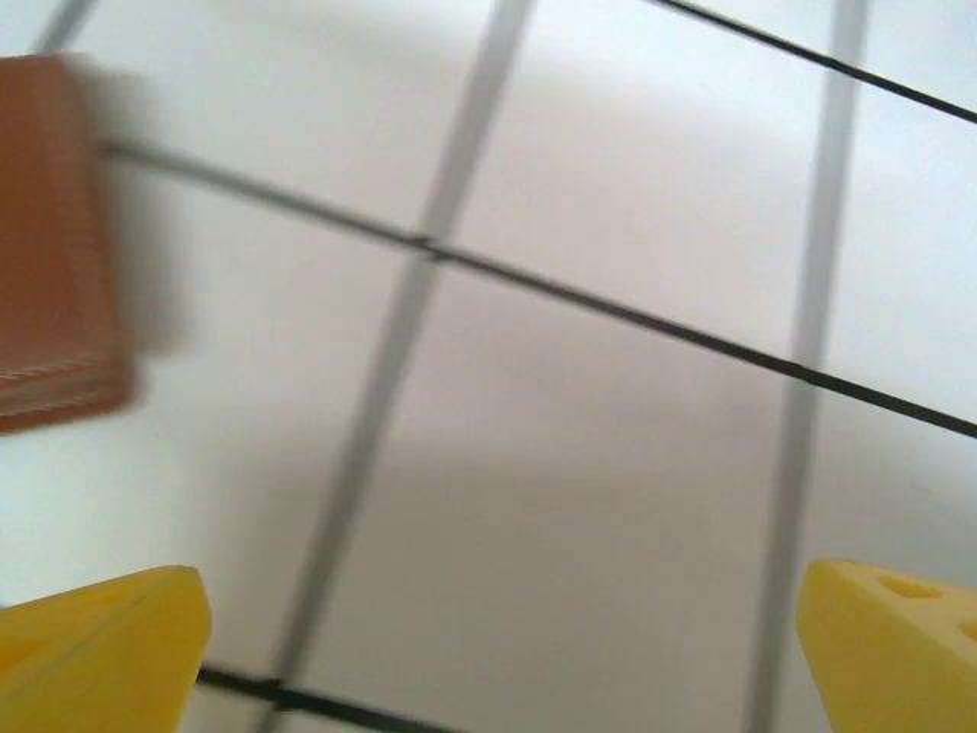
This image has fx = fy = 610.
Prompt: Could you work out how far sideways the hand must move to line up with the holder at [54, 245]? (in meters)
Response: 0.086 meters to the left.

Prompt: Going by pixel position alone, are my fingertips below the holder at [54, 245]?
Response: Yes.

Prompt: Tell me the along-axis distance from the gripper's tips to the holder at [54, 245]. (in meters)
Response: About 0.046 meters.

